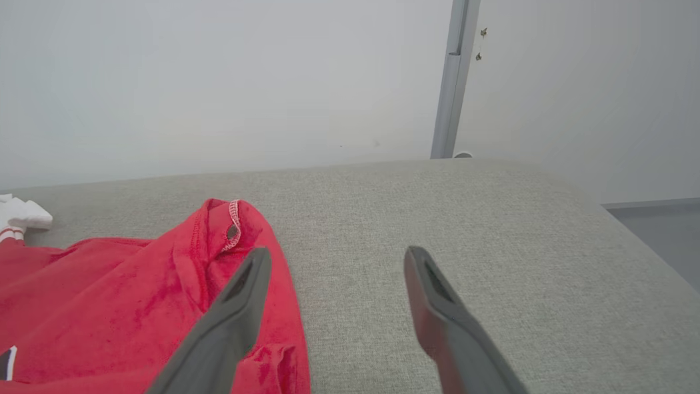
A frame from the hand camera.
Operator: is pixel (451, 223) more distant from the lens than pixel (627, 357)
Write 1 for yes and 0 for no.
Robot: 1
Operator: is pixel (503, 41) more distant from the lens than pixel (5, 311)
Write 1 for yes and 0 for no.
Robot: 1
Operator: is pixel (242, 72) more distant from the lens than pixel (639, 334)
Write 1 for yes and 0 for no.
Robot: 1
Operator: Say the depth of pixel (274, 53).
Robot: Approximately 49.9 centimetres.
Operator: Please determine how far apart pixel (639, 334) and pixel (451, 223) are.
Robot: Approximately 15.4 centimetres.
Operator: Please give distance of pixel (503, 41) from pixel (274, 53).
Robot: Approximately 36.7 centimetres.
